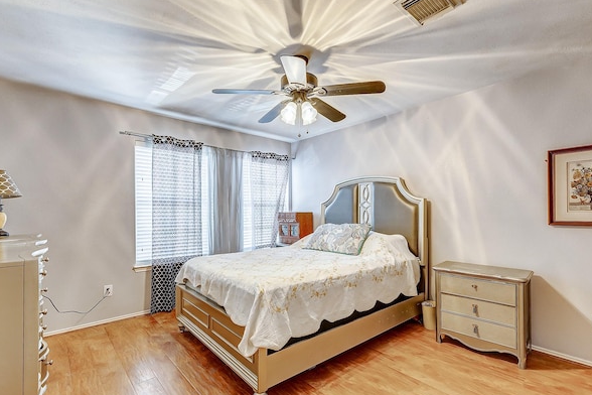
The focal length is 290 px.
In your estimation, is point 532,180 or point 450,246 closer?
point 532,180

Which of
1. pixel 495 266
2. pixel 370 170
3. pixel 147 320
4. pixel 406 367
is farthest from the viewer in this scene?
pixel 370 170

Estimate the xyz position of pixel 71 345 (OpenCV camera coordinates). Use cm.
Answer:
(-210, 139, 271)

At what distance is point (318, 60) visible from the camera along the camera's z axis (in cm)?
235

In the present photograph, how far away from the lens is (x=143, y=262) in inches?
140

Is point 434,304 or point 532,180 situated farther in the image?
point 434,304

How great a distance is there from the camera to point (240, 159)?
4.39 m

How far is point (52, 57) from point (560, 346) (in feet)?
15.9

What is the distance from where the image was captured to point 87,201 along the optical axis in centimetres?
319

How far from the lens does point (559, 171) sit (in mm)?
2455

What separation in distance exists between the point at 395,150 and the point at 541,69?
1.52m

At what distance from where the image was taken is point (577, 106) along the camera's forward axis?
239 cm

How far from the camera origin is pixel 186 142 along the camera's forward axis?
3839 mm

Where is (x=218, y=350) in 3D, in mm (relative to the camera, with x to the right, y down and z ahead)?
(-606, 1207, 2260)

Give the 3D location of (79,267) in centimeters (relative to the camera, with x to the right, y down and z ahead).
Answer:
(-232, 75, 311)

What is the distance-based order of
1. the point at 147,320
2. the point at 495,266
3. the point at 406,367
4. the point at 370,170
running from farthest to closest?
the point at 370,170 → the point at 147,320 → the point at 495,266 → the point at 406,367

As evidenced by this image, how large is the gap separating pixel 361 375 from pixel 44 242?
2384 millimetres

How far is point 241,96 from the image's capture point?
122 inches

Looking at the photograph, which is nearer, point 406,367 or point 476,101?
point 406,367

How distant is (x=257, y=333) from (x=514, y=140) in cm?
283

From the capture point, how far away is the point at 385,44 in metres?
2.13

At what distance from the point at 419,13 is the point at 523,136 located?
169cm

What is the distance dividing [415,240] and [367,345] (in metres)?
1.27
